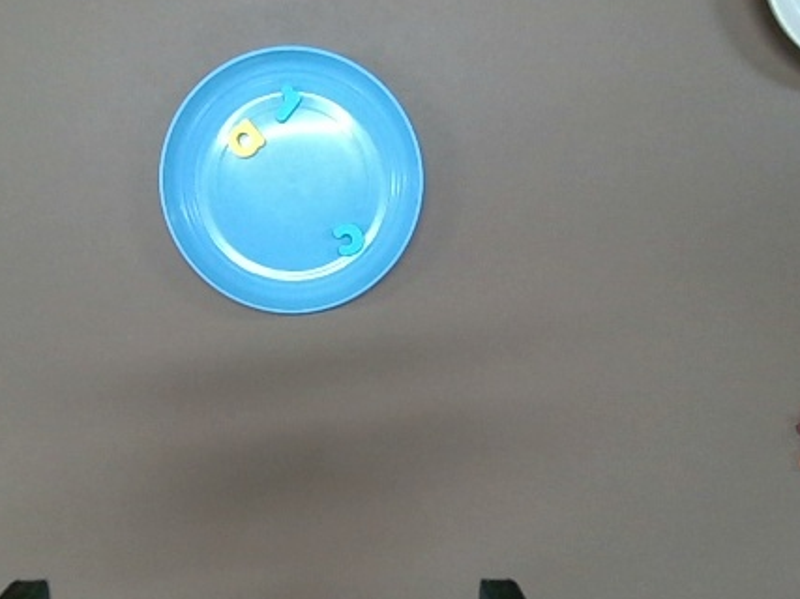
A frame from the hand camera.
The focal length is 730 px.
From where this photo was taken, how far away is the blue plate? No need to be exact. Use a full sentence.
The blue plate sits 558 millimetres from the camera.

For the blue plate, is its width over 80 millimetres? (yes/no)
yes

